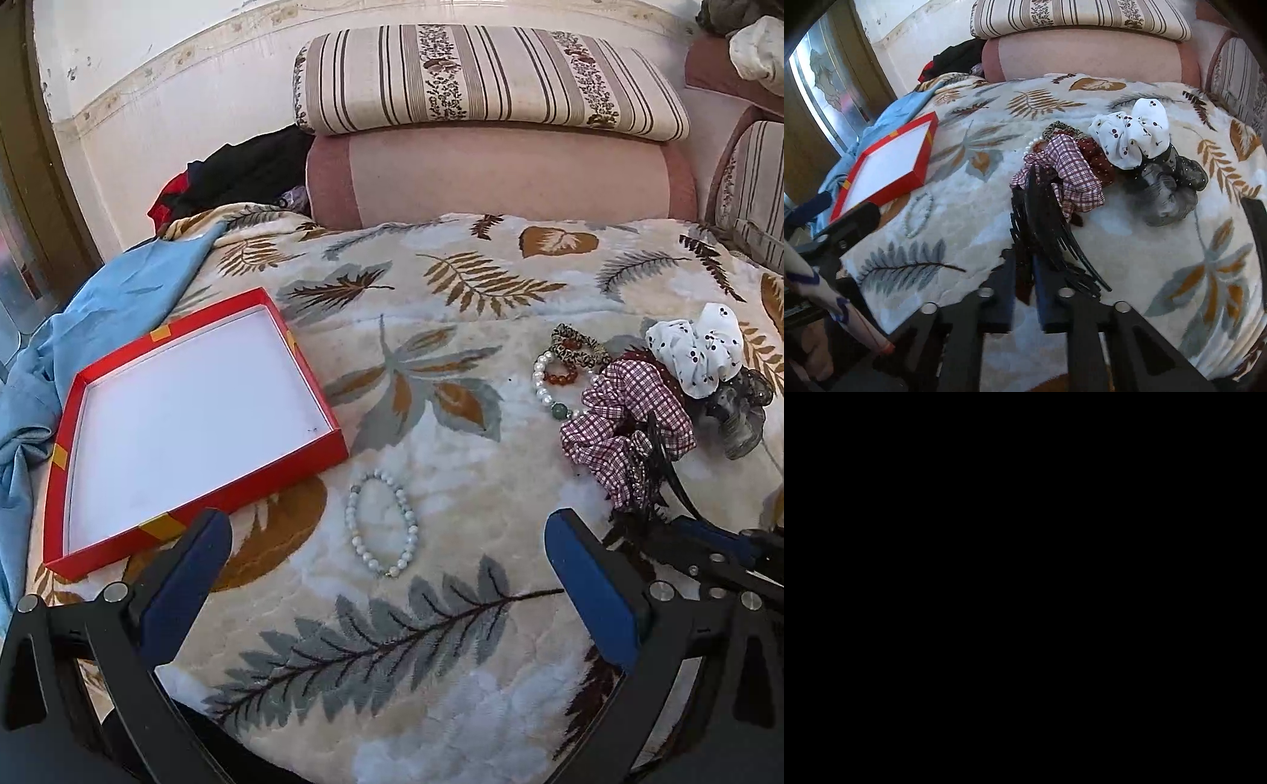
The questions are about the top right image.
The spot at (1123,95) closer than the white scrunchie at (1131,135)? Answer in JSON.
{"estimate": false}
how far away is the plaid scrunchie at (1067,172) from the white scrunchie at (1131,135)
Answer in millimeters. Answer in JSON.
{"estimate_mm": 60}
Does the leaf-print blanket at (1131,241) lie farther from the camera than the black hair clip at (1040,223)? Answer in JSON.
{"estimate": true}
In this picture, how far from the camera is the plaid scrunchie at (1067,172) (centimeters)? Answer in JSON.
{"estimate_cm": 14.4}
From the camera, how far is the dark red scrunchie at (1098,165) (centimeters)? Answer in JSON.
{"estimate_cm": 16.0}
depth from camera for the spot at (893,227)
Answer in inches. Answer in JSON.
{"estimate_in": 8.1}
